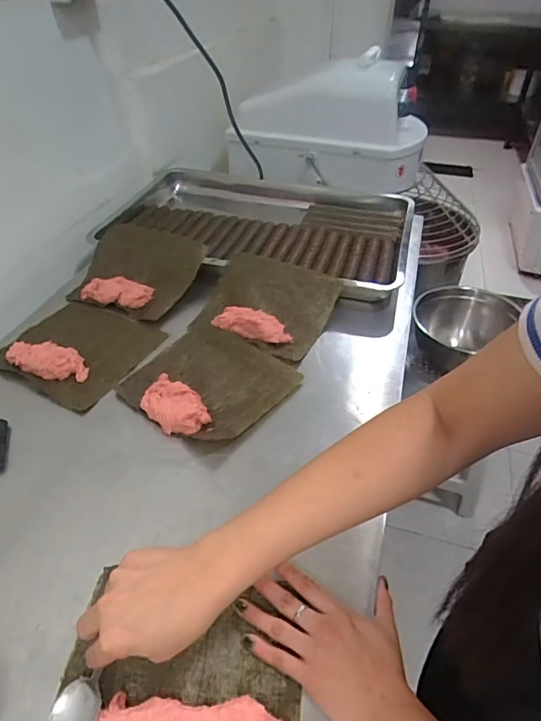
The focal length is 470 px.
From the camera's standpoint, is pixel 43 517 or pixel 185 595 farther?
pixel 43 517

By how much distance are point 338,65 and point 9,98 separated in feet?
2.528

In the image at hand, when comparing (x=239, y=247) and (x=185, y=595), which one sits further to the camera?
(x=239, y=247)

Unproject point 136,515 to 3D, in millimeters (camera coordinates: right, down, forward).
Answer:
(-148, 171, 516)

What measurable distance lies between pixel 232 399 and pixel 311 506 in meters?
0.306

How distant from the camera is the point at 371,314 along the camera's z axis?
781 millimetres

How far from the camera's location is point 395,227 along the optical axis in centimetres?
95.7

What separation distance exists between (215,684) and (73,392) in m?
0.411

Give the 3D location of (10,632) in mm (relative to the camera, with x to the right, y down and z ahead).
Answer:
(-236, 247, 425)

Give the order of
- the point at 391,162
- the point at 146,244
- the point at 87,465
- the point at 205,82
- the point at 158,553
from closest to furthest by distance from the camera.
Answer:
the point at 158,553, the point at 87,465, the point at 146,244, the point at 205,82, the point at 391,162

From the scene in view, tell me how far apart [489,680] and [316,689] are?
136 mm

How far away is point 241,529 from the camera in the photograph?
343 millimetres

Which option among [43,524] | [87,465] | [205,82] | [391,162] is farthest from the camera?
[391,162]

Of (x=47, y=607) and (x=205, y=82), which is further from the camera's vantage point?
(x=205, y=82)

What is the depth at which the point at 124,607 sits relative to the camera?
0.322 meters

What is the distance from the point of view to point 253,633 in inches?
16.41

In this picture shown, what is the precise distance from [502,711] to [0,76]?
3.352 ft

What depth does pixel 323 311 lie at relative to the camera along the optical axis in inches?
29.52

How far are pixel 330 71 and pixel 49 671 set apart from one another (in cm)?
124.2

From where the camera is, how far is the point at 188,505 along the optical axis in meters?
0.519

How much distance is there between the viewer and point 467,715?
0.321m

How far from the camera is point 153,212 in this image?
1005 mm

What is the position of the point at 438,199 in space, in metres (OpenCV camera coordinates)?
(0.482, -0.465, 1.347)
